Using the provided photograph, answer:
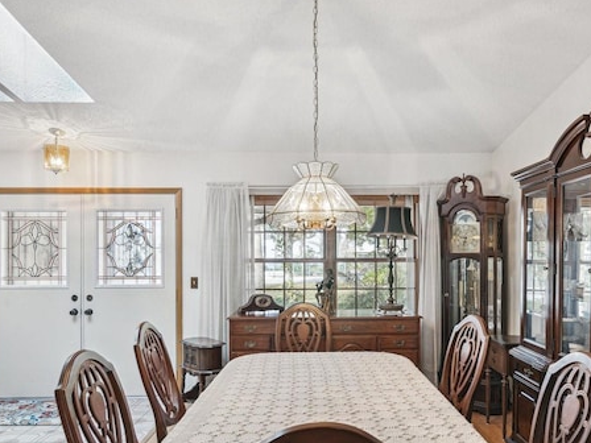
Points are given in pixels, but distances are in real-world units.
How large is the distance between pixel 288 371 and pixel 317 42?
2.00m

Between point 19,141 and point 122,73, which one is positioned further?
point 19,141

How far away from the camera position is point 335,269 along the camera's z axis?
15.5 ft

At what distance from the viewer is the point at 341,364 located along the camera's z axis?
2.59m

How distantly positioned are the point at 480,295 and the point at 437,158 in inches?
54.5

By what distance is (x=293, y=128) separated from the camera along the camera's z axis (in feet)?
13.8

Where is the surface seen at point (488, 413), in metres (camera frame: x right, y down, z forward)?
(1.52, 1.51, 3.60)

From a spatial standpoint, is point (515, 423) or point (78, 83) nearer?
point (515, 423)

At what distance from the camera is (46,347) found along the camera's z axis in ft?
15.2

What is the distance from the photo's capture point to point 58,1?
2.75 m

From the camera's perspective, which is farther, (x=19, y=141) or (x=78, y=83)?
(x=19, y=141)

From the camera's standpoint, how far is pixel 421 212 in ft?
14.7

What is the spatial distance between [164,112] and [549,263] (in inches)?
119

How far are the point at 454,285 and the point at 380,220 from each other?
959mm

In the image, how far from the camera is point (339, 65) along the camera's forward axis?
11.0 feet

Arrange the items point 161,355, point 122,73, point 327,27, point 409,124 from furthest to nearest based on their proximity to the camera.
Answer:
point 409,124 > point 122,73 > point 327,27 > point 161,355

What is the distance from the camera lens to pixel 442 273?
4356mm

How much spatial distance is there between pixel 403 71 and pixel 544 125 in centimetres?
117

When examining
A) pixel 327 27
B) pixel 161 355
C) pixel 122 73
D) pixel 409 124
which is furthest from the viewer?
pixel 409 124

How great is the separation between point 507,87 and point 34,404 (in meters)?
4.80

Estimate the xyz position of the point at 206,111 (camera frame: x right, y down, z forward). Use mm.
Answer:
(-706, -874, 3970)

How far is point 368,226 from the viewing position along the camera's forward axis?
15.8ft

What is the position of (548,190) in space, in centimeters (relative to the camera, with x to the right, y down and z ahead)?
(147, -18, 273)
